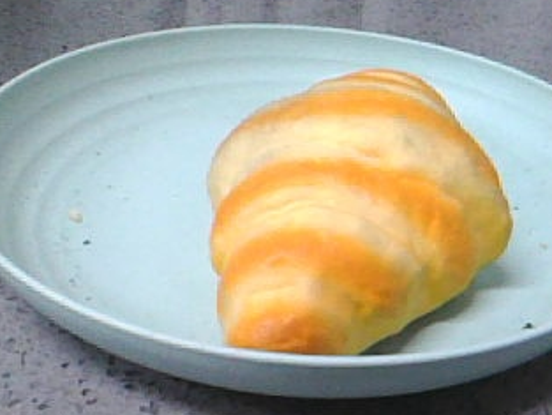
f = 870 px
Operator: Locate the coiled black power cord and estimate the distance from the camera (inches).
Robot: Coiled black power cord not visible
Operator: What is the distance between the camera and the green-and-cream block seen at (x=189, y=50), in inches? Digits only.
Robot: Can't see any green-and-cream block
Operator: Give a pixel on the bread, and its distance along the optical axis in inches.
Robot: (x=351, y=223), 7.9 in
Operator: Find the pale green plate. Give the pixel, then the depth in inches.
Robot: (x=71, y=198), 10.6 in
